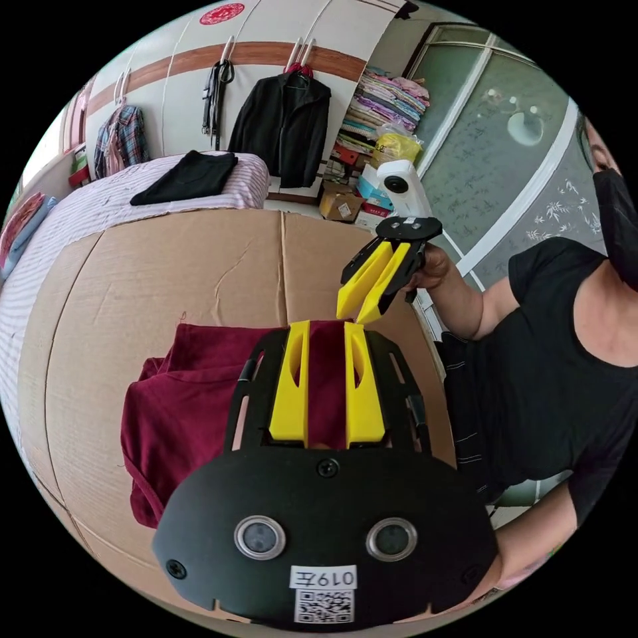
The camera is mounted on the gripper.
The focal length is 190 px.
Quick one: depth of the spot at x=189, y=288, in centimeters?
29.5

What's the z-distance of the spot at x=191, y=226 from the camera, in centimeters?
36.7

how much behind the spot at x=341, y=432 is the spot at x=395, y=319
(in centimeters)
17.9

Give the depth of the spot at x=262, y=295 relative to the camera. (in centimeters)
33.0

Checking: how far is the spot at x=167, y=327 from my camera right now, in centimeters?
25.1

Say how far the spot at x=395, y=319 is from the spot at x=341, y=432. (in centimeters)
27.4

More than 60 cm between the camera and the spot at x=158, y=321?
no

